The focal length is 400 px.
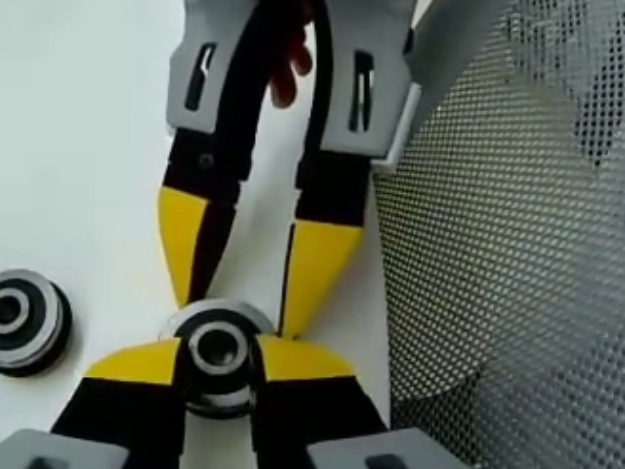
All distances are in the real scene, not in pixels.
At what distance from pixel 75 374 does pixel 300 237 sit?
99 millimetres

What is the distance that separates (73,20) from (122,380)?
36.8 cm

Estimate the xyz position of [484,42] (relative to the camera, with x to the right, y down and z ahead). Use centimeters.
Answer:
(10.1, -9.9, 19.4)

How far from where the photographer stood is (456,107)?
213 mm

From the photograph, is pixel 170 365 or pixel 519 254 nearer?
pixel 170 365

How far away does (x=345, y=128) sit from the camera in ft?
0.412

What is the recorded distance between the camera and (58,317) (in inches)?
4.96

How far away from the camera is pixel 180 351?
10.3cm

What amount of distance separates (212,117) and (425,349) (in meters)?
0.134

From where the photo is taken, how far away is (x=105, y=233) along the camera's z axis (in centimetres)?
16.8

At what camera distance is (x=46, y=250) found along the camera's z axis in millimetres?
157

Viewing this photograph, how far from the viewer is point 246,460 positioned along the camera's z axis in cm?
12.4

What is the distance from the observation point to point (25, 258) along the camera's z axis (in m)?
0.152

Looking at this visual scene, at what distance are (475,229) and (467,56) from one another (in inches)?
3.97

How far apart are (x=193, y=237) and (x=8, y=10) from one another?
16.78 inches

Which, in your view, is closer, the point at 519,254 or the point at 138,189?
the point at 519,254

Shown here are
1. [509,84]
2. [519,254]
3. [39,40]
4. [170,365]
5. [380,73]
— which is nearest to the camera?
[170,365]

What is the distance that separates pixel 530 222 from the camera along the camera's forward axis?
0.157 m

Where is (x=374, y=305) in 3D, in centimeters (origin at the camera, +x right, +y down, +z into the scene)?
(2.7, 3.1, 16.9)

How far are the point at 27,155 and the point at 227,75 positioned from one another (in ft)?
0.480

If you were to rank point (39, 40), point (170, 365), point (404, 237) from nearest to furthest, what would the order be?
1. point (170, 365)
2. point (404, 237)
3. point (39, 40)

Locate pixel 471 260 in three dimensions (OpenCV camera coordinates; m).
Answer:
(0.074, 0.014, 0.179)

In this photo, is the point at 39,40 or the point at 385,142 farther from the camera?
the point at 39,40
